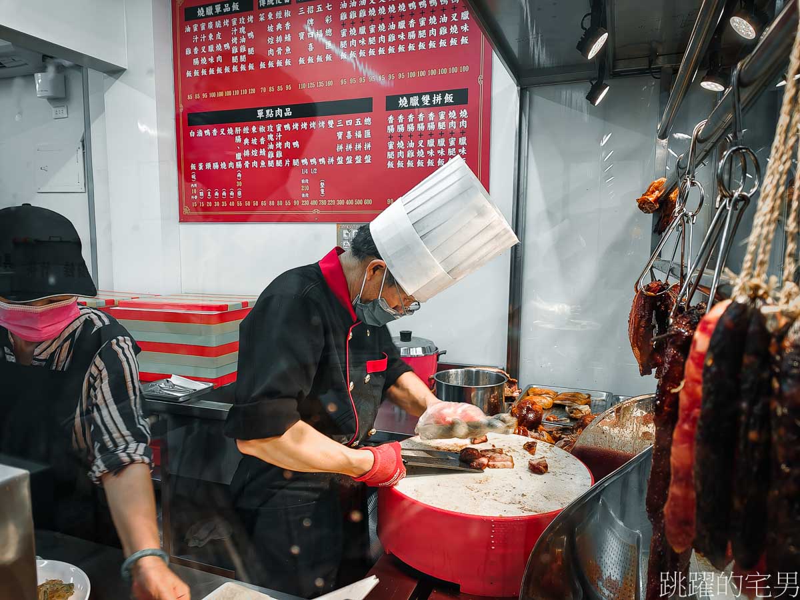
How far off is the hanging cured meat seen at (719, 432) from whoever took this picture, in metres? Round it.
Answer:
0.53 metres
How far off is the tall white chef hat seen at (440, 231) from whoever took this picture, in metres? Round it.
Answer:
1.16 metres
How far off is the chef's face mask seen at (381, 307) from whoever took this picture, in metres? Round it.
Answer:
1.20 metres
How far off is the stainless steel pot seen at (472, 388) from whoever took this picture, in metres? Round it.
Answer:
1.59 metres
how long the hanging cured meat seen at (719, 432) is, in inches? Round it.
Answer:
9 inches
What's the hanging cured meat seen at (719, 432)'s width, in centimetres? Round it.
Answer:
4 centimetres
